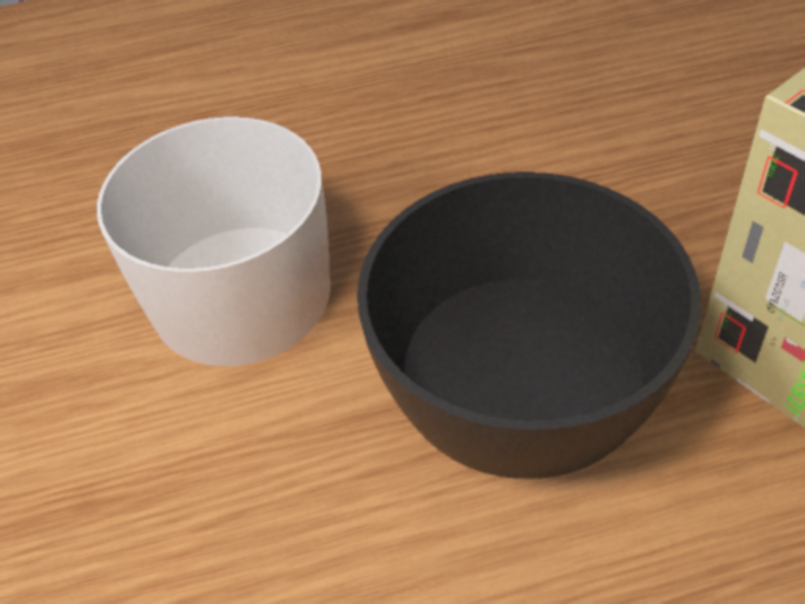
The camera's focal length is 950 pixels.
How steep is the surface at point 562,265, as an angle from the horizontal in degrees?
73

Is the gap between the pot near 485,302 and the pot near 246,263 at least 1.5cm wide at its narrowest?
Yes.

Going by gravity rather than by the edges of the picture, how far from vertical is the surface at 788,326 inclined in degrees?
0

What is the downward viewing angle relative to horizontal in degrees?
49

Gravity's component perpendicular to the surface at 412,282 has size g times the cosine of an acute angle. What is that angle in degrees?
75

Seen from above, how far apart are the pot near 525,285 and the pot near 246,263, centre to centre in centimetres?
17.5

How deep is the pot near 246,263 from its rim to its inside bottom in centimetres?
8.2

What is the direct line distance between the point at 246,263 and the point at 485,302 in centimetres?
15.0

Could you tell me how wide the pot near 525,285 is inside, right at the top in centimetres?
15.8

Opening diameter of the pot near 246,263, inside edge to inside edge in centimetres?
11.6

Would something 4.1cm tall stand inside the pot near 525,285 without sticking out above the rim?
Yes.

